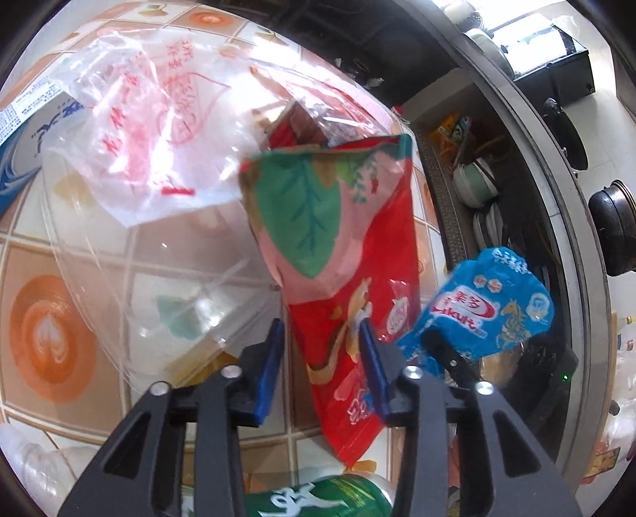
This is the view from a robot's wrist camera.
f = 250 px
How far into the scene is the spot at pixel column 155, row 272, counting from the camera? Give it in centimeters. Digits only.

11.1

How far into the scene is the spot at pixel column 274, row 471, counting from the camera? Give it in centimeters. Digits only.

11.3

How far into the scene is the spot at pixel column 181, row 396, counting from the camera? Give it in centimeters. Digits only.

6.7

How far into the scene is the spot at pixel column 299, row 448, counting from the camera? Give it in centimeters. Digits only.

12.8

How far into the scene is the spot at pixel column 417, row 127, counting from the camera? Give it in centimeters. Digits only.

82.1

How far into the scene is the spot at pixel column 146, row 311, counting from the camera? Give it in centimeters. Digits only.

10.3

